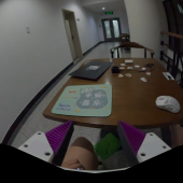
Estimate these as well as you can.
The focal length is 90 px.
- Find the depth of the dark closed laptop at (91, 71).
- approx. 64.1cm
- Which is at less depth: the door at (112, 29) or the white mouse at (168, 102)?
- the white mouse
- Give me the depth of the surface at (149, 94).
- approx. 37.3cm
